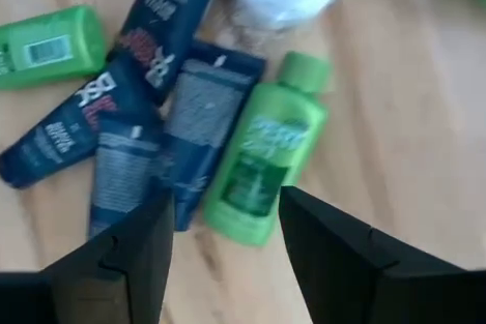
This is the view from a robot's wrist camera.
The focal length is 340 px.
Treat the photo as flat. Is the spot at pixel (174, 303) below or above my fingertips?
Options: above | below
below
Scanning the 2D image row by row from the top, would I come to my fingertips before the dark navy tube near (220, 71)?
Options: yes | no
no
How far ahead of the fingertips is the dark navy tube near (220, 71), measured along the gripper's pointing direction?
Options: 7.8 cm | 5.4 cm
7.8 cm
